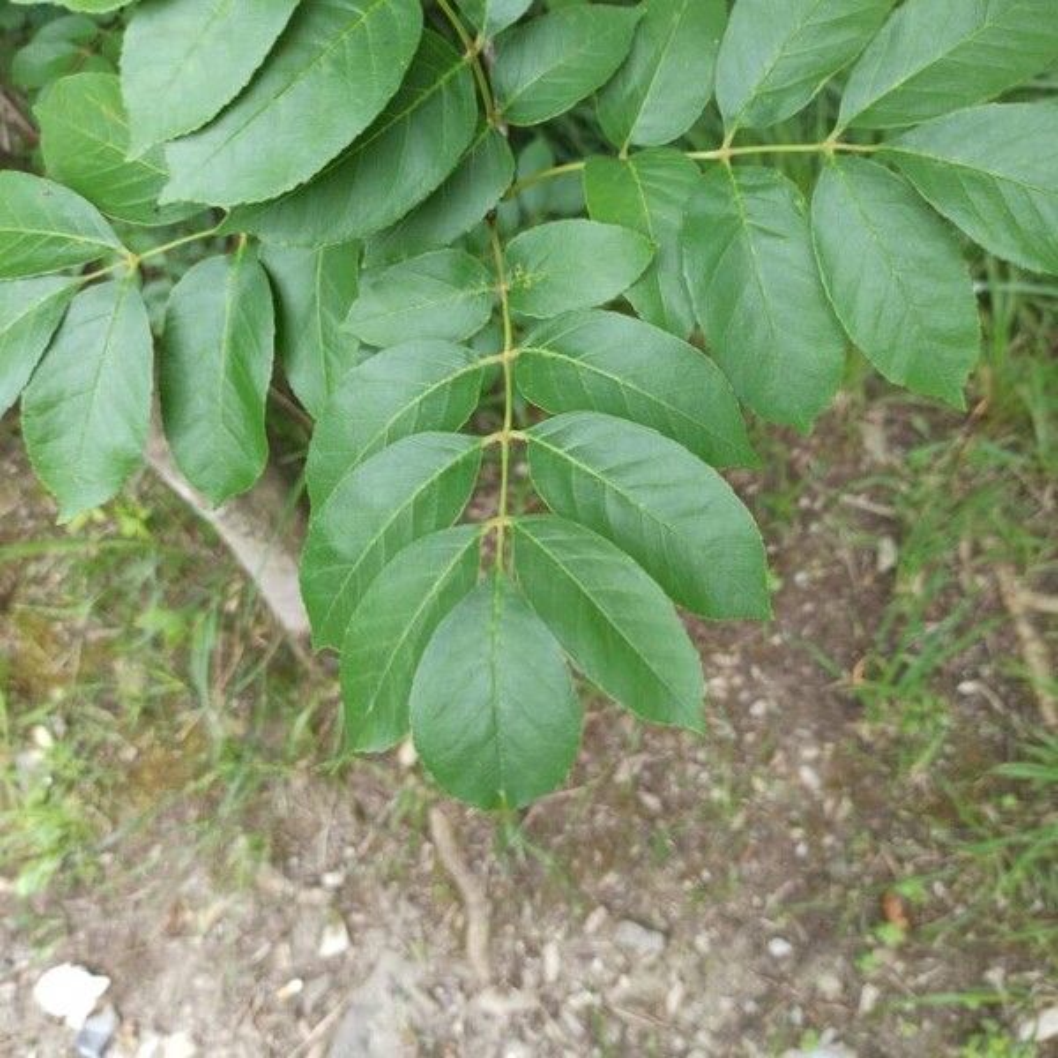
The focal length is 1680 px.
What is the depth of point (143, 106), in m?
0.397
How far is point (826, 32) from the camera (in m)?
0.432
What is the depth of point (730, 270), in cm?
43.4
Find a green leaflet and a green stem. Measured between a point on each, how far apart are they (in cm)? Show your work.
Green leaflet: pixel (764, 293), depth ~ 43.4 cm
Green stem: pixel (706, 157), depth ~ 45.4 cm
Difference across the image ~ 4.2 cm
Depth difference = 45.4 - 43.4 = 2.0 cm
Straight-line distance = sqrt(difference across the image**2 + depth difference**2) = sqrt(4.2**2 + 2.0**2) = 4.7 cm
